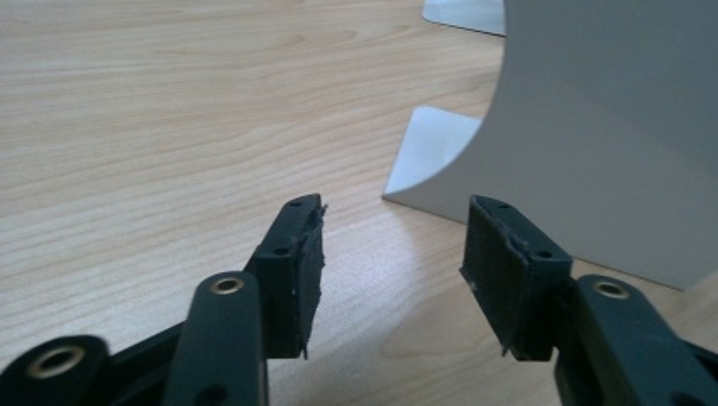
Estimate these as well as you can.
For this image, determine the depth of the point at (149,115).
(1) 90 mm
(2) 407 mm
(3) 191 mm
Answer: 3
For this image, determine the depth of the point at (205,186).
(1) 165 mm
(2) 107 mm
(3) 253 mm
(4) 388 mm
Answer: 1
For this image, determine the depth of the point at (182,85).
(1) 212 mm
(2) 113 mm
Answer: 1
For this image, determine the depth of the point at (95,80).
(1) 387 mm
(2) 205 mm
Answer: 2
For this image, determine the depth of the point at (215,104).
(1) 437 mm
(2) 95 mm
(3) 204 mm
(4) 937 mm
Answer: 3
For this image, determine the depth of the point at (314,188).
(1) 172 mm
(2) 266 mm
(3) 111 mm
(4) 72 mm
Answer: 1
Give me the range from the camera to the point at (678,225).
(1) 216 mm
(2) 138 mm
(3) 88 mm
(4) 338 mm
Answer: 2
